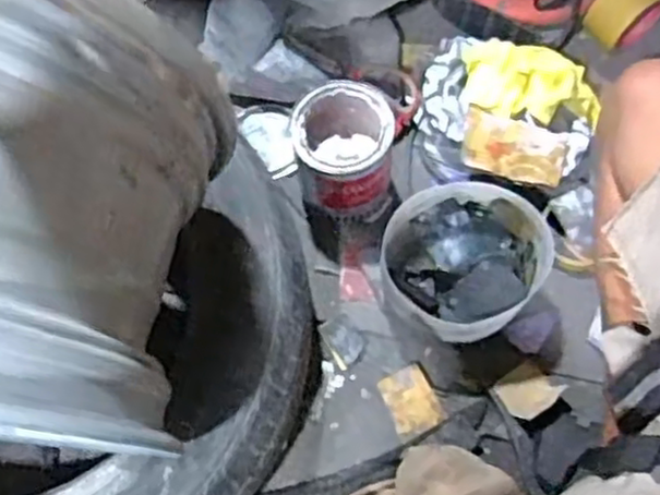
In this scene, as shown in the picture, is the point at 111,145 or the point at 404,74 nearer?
the point at 111,145

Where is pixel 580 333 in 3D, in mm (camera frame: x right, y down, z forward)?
(272, 93, 838)

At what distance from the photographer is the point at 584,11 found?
914 mm

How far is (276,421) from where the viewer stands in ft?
2.241

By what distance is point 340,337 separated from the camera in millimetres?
849

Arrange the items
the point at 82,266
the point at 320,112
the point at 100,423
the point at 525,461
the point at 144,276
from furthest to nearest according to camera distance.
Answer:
the point at 320,112
the point at 525,461
the point at 144,276
the point at 82,266
the point at 100,423

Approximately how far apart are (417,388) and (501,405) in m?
0.089

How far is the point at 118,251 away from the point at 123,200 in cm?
3.2

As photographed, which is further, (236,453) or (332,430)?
(332,430)

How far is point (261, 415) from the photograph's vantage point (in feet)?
2.189

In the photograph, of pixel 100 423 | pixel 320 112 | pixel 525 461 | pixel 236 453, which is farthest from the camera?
pixel 320 112

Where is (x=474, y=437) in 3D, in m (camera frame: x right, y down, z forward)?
(0.144, 0.190, 0.773)

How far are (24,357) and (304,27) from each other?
59.7 centimetres

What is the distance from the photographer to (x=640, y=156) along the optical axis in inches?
25.75

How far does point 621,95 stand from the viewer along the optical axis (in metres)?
0.670

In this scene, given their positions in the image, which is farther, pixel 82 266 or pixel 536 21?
pixel 536 21

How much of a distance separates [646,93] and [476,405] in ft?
1.123

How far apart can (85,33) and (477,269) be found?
474mm

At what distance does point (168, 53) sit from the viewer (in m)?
0.488

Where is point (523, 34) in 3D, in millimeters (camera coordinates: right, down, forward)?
(232, -255, 938)

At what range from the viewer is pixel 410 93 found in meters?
0.919

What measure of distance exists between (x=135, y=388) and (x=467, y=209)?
0.473 metres

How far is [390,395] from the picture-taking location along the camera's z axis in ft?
2.673
